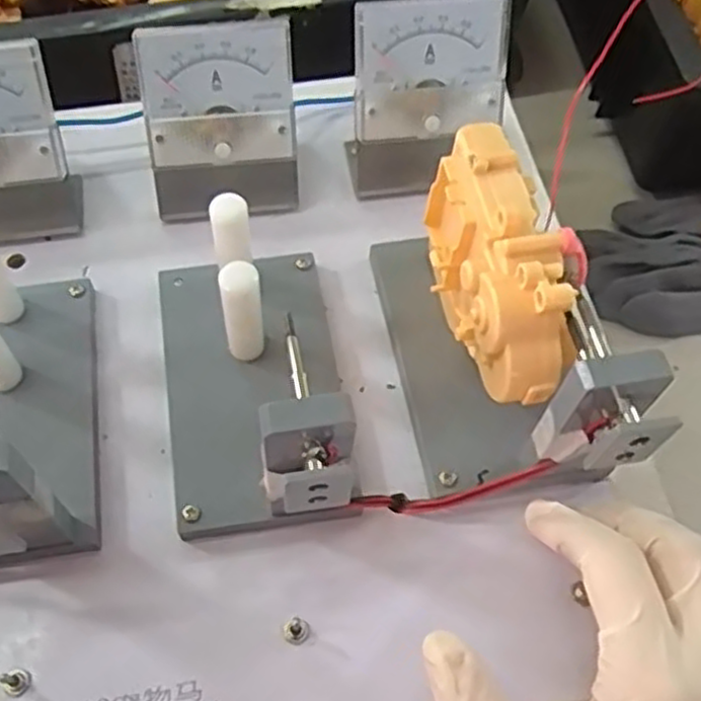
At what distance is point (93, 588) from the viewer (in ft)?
0.87

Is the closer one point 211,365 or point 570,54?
point 211,365

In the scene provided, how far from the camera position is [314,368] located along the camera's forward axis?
1.008 feet

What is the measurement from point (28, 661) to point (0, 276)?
5.69 inches

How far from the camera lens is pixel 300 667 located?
256 mm

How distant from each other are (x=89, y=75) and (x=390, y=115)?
0.581 ft

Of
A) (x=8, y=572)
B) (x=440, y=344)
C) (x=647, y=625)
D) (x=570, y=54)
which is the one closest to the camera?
(x=647, y=625)

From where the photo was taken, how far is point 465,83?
0.34 metres

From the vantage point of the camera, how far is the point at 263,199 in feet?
1.15

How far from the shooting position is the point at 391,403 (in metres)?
0.31

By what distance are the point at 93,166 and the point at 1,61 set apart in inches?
2.73

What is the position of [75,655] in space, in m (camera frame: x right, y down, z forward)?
(-0.096, 0.106, 0.254)

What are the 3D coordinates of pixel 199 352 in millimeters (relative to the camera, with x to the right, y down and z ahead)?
(-62, 1, 307)

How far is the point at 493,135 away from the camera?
281 millimetres

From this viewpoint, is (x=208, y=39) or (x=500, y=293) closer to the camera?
(x=500, y=293)

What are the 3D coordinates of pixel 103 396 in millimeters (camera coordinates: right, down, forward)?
(-99, 19, 298)

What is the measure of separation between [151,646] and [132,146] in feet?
0.77

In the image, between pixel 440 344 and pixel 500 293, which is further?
pixel 440 344

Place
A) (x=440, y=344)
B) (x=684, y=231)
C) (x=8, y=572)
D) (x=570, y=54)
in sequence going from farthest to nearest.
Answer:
(x=570, y=54) → (x=684, y=231) → (x=440, y=344) → (x=8, y=572)

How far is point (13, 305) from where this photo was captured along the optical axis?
11.98 inches

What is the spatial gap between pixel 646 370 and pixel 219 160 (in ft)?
0.64

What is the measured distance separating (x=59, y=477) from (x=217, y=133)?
0.16m

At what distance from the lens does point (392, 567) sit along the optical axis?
0.904ft
